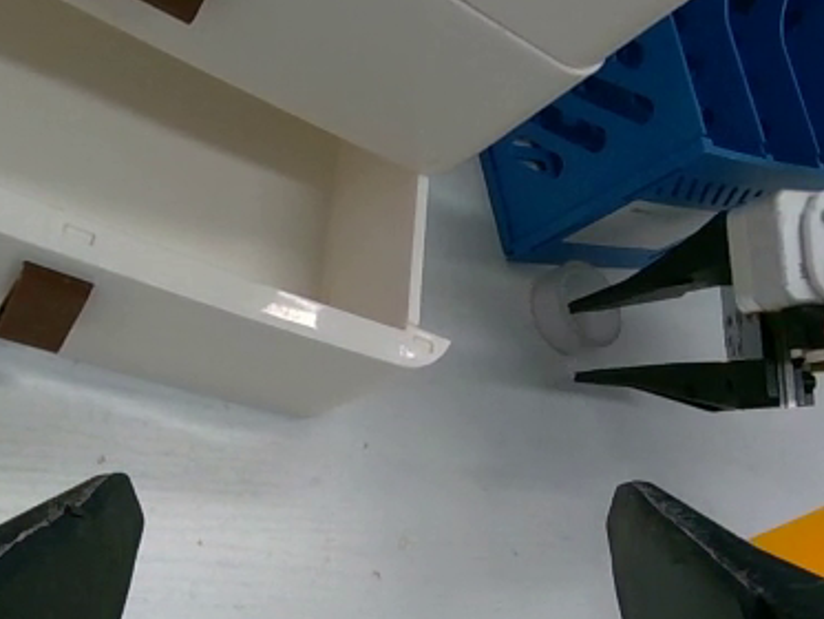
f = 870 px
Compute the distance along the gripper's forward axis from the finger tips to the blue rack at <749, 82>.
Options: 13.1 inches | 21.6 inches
13.1 inches

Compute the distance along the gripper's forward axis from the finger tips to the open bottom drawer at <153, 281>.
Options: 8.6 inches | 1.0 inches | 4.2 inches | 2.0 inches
4.2 inches

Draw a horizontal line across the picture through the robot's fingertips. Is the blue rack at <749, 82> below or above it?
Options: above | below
above

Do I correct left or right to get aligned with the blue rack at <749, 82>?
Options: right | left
right

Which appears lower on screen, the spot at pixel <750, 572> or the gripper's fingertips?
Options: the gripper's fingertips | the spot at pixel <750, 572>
the spot at pixel <750, 572>

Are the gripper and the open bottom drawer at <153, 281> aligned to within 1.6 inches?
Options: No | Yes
No

